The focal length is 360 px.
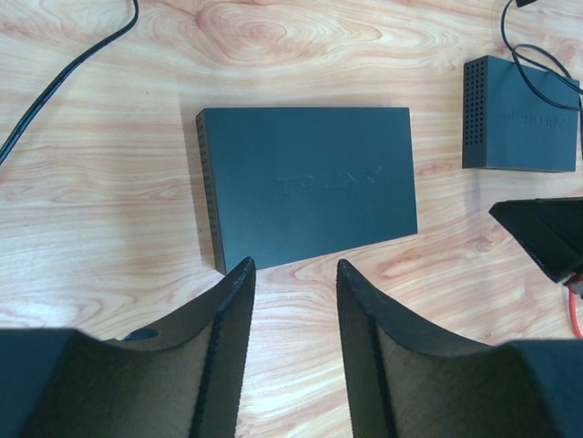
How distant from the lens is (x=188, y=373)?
0.199 ft

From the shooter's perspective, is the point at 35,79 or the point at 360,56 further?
the point at 360,56

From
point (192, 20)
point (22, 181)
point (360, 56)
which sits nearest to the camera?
point (22, 181)

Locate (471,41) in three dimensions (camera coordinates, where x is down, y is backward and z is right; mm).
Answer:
(-173, -339, 167)

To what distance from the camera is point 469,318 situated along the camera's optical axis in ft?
1.175

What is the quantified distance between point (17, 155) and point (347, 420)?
0.963 feet

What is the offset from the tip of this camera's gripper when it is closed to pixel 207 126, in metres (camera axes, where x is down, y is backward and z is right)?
(-0.075, -0.053, -0.050)

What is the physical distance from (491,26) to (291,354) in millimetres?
365

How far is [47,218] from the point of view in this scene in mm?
190

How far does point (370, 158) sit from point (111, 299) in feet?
0.630

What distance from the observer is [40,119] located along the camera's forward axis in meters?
0.186

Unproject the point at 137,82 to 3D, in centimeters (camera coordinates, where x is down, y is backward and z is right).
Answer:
(-8.1, -20.7, -9.4)

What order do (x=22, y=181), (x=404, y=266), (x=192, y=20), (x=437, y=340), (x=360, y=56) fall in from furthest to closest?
(x=404, y=266) → (x=360, y=56) → (x=192, y=20) → (x=22, y=181) → (x=437, y=340)

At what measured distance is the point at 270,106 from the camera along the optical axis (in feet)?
0.809

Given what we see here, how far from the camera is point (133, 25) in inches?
8.00

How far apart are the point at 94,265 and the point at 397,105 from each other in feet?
0.839

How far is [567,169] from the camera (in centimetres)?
38.0

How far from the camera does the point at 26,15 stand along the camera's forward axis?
181mm

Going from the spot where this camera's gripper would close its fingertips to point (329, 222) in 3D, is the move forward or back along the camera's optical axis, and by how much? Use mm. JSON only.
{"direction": "forward", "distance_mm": 94}

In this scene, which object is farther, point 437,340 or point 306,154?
point 306,154

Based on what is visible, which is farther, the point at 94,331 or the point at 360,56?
the point at 360,56

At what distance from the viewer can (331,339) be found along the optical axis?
280mm

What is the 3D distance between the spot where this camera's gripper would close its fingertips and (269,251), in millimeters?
76

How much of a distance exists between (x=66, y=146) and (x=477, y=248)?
35.8 cm

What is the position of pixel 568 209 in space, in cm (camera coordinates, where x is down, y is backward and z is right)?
(-0.9, -25.7, 19.8)

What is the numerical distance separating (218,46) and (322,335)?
219mm

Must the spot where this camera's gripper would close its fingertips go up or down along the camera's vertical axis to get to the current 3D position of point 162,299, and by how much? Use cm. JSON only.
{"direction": "down", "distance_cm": 2.8}
